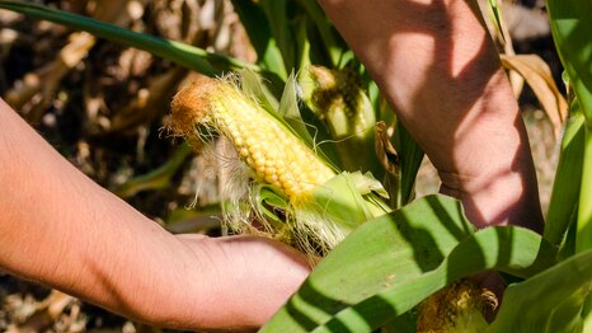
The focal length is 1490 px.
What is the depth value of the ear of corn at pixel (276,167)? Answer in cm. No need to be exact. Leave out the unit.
127

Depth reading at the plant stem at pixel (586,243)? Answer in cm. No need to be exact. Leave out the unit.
115

